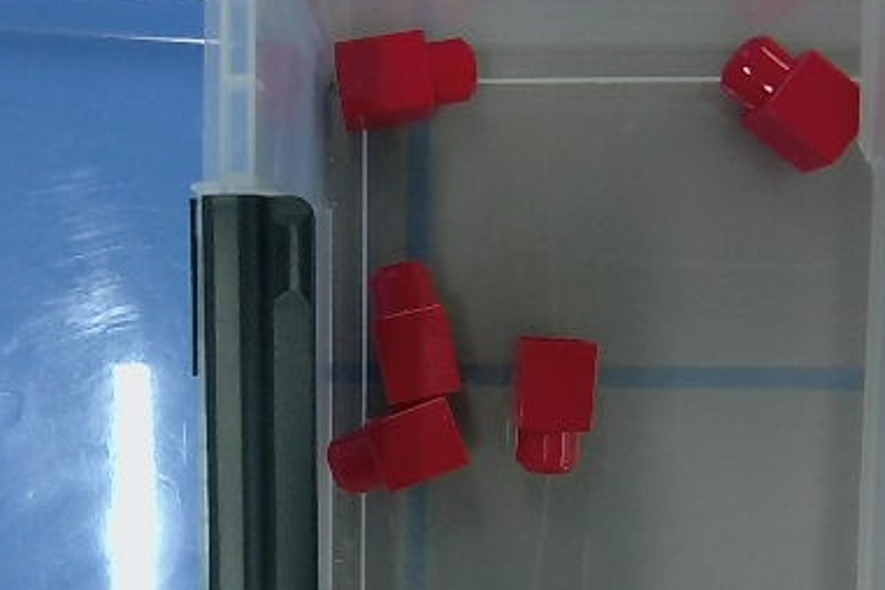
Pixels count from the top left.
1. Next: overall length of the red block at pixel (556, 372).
56 mm
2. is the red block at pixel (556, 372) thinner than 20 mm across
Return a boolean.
false
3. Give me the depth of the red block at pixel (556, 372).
448 mm
